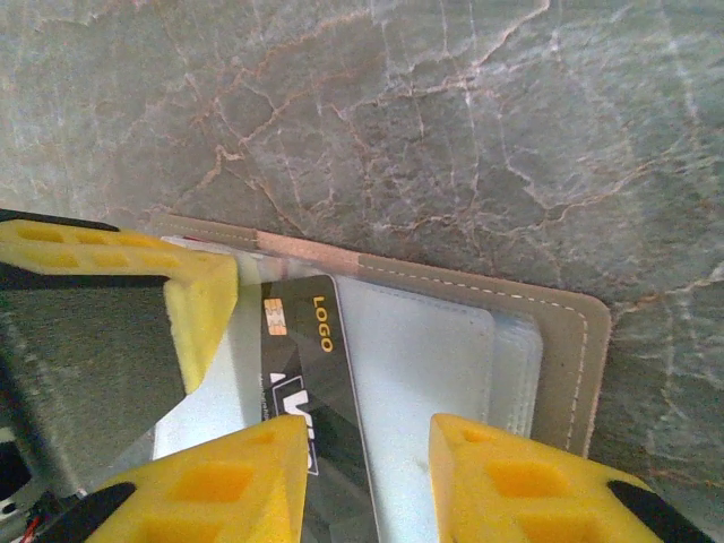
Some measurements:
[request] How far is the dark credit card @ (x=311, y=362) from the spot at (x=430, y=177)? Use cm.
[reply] Around 6.1 cm.
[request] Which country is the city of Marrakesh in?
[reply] Morocco
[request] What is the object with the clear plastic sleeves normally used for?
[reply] Holding cards
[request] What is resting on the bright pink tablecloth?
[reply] There is no pink tablecloth; the card holder rests on a grey-green, veined stone-like surface.
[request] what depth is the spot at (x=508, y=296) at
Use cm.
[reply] Around 9.7 cm.
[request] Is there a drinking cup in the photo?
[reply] No, there is no drinking cup in view.
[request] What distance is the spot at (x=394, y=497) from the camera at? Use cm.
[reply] Around 11.4 cm.
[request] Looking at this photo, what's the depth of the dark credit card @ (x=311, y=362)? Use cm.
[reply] Around 12.5 cm.
